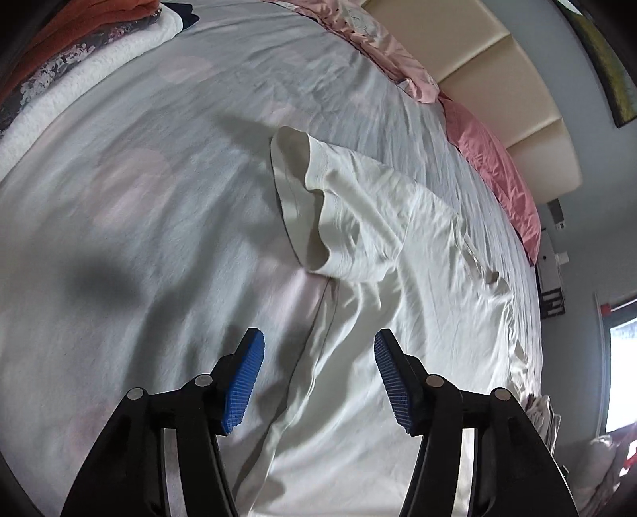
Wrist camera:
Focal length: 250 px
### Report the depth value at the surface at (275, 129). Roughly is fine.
22 cm

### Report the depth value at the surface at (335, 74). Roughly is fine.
33 cm

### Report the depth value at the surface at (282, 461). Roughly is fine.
13 cm

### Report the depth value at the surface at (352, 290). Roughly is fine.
20 cm

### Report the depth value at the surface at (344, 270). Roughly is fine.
19 cm

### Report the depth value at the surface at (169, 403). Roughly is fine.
6 cm

